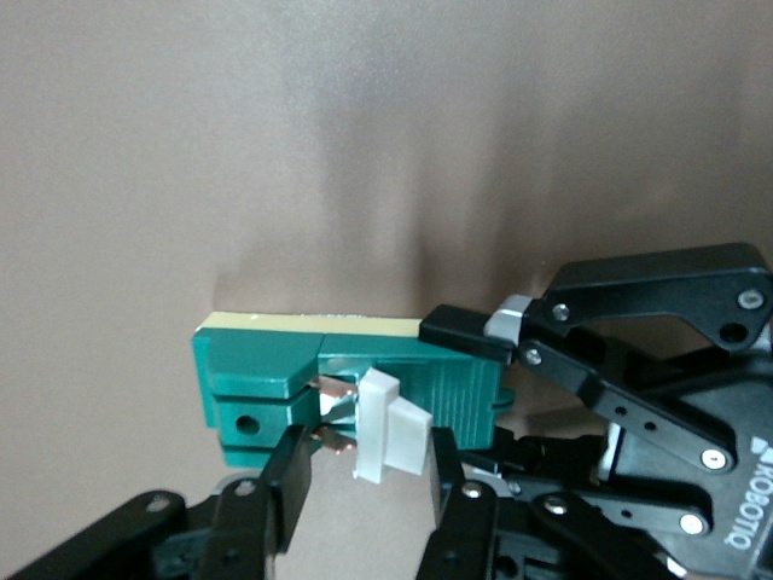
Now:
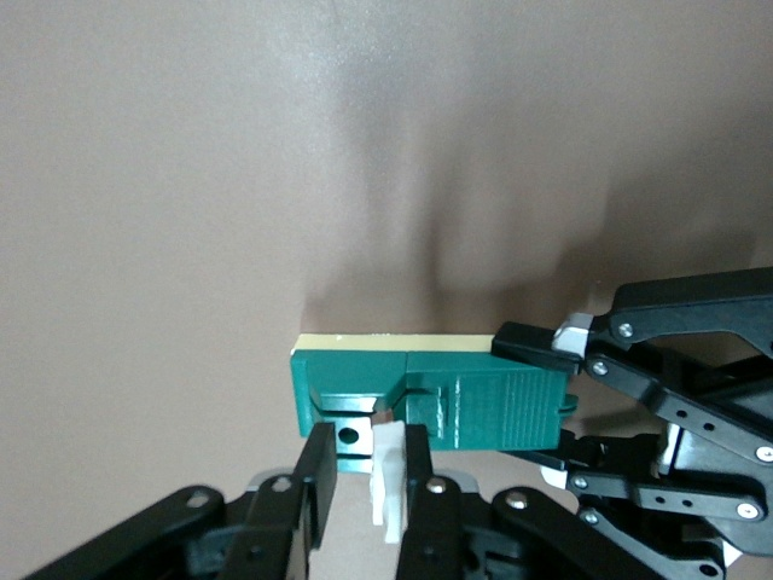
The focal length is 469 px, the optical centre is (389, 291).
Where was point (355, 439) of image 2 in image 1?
[256, 429]
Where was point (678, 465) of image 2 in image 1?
[618, 471]
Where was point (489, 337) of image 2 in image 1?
[417, 321]
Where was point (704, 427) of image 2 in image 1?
[645, 426]
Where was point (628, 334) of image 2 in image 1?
[564, 316]
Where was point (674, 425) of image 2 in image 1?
[615, 425]
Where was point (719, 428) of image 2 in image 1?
[661, 428]
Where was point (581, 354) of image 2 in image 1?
[515, 341]
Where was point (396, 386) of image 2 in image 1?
[306, 371]
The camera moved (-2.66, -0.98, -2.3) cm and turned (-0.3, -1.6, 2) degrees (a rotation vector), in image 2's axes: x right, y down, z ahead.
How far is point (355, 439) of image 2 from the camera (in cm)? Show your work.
Same point in image 1: (256, 429)
Lens distortion: small
With the camera's turn undone = (256, 429) rotated by (0.3, 1.6, -2) degrees = (275, 430)
Disparity in x = 275 - 355 = -80 px
Pixels from centre = 275 - 389 = -114 px
Depth = (focal length * move right - pixels from centre * move ahead) / disparity = (469 * (-2.66) - (-114) * (-2.3)) / (-80) = (-1247.54 - 262.2) / (-80) = -1509.74 / (-80) = 18.9 cm
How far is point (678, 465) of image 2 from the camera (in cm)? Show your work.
Same point in image 1: (618, 471)
Lens distortion: small
With the camera's turn undone = (618, 471) rotated by (0.3, 1.6, -2) degrees = (640, 462)
Disparity in x = 640 - 678 = -38 px
Pixels from centre = 640 - 389 = 251 px
Depth = (focal length * move right - pixels from centre * move ahead) / disparity = (469 * (-2.66) - 251 * (-2.3)) / (-38) = (-1247.54 - (-577.3)) / (-38) = -670.24 / (-38) = 17.6 cm
